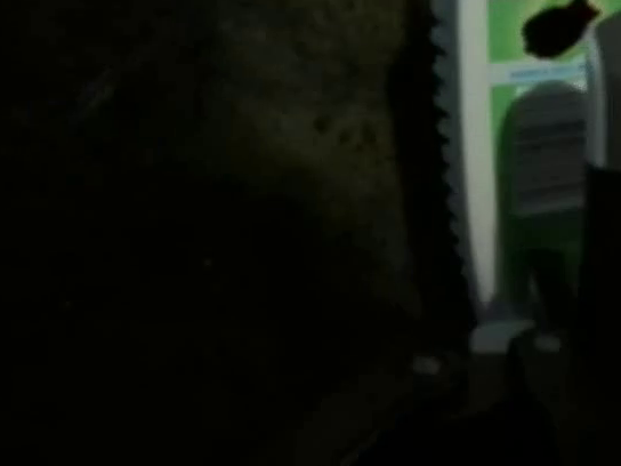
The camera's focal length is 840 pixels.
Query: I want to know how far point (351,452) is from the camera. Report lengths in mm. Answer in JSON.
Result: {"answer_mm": 102}
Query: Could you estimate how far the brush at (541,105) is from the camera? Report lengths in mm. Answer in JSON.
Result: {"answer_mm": 154}
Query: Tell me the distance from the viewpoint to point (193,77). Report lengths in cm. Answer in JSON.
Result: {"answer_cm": 17.1}
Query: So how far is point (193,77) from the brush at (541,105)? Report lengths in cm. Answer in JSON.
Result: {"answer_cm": 6.9}
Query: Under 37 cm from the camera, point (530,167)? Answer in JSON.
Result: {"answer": true}
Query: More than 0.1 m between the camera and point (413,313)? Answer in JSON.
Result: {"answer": true}
